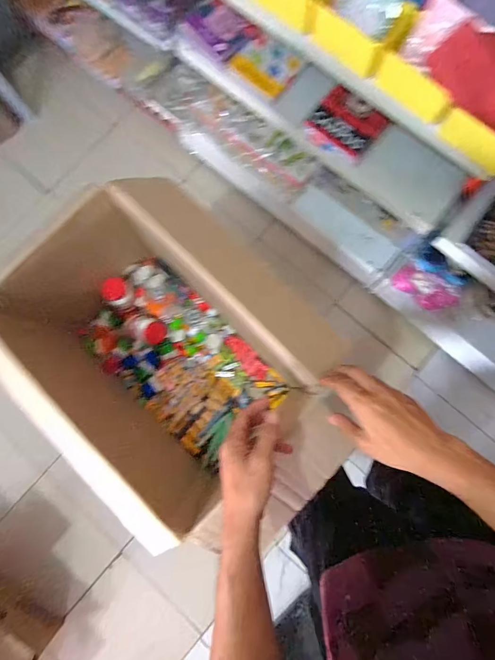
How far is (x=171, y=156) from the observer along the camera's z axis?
1.414m

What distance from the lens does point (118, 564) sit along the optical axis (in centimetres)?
123.9

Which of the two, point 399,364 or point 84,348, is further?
point 399,364

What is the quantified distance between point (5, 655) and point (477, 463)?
4.158 feet

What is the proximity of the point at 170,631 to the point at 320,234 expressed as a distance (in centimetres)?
159.7

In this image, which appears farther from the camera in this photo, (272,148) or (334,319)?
(334,319)

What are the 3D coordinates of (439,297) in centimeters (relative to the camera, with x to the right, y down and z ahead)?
(61.1, -10.4, 107.1)

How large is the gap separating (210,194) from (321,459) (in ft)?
3.844

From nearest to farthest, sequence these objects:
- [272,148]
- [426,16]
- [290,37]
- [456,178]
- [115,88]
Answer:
[426,16]
[290,37]
[456,178]
[272,148]
[115,88]

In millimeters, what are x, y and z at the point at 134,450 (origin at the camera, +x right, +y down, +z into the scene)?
(-267, 284, 796)

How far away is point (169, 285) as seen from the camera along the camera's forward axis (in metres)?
0.788

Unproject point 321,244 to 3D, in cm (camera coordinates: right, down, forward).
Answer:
(28.3, -32.4, 128.2)

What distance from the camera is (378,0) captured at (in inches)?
23.59

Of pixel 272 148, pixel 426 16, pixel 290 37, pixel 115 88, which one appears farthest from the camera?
pixel 115 88

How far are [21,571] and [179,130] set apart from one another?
1682 millimetres

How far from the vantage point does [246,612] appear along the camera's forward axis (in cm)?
35.2

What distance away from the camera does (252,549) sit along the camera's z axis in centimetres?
37.4

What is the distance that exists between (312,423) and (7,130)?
65.81 inches

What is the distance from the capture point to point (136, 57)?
1307 mm

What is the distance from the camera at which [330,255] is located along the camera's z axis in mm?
1286

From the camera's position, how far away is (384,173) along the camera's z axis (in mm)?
888

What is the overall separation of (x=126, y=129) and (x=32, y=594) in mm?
1728
